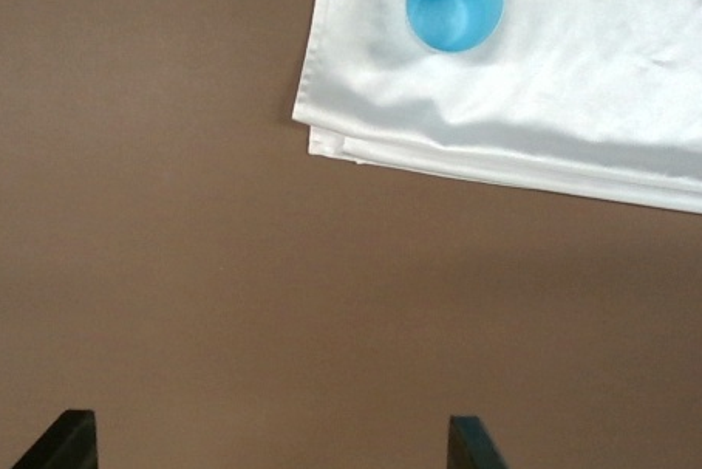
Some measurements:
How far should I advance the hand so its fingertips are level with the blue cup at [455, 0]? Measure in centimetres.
approximately 35.5 cm
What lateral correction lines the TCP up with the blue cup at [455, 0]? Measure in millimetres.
130 mm right
